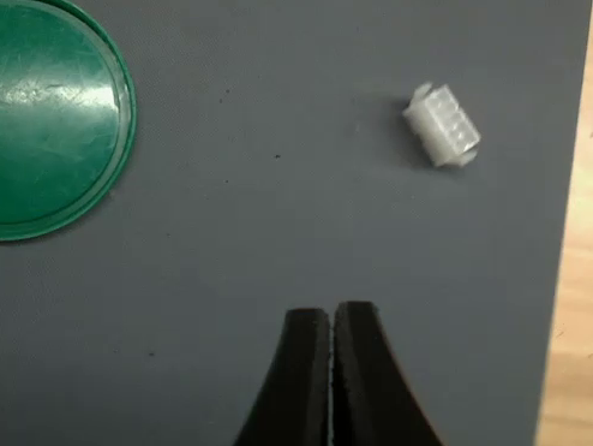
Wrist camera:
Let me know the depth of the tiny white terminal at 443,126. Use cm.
approximately 25.2 centimetres
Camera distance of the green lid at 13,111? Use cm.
approximately 25.2 centimetres
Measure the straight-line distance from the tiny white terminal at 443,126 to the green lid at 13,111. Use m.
approximately 0.148 metres
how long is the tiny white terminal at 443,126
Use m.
approximately 0.032 metres
